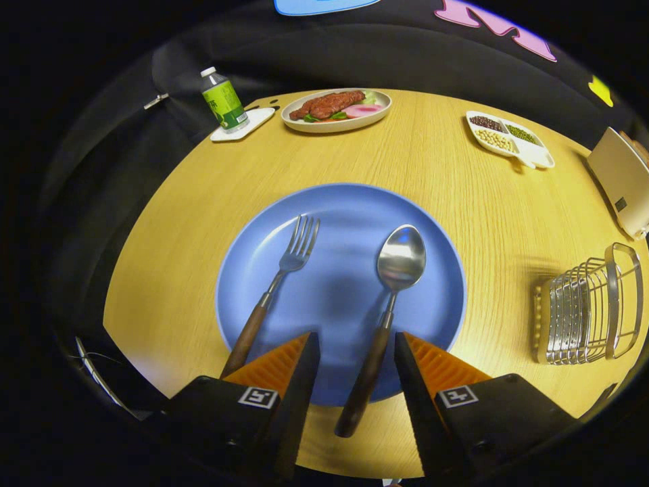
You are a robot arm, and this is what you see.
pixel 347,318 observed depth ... 16.6 centimetres
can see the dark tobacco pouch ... no
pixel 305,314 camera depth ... 17.6 centimetres
